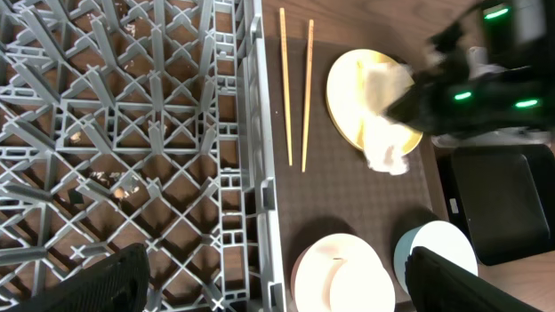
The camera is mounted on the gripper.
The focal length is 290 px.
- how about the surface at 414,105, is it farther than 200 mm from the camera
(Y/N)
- Y
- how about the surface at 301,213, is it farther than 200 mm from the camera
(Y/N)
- Y
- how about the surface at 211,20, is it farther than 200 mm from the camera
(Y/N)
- Y
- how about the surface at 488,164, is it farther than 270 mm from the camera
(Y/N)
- Y
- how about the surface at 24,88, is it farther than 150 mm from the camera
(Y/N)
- Y
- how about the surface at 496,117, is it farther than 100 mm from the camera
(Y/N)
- Y
